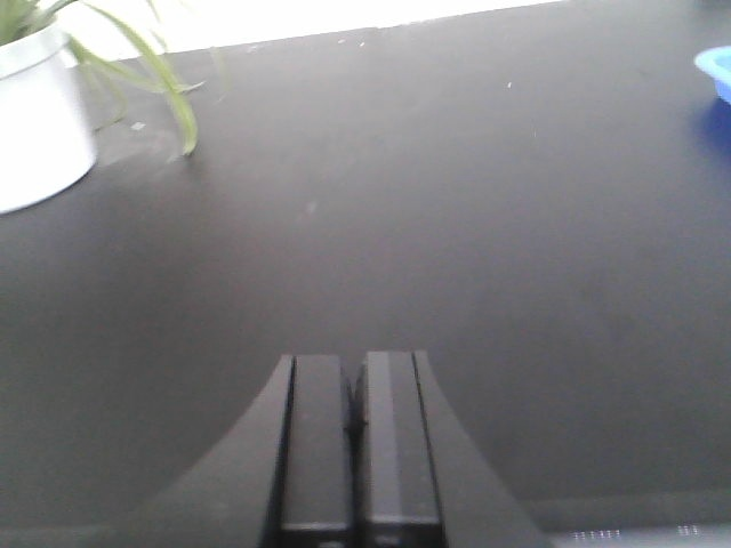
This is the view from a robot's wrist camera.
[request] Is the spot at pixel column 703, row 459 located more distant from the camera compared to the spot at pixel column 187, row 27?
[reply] no
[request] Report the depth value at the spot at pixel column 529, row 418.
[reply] 10.1 inches
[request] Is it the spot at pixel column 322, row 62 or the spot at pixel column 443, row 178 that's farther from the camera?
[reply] the spot at pixel column 322, row 62
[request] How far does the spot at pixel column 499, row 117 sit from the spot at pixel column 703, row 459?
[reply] 14.0 inches
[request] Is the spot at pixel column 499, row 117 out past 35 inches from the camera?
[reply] no
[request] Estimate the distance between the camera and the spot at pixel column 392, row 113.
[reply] 22.0 inches
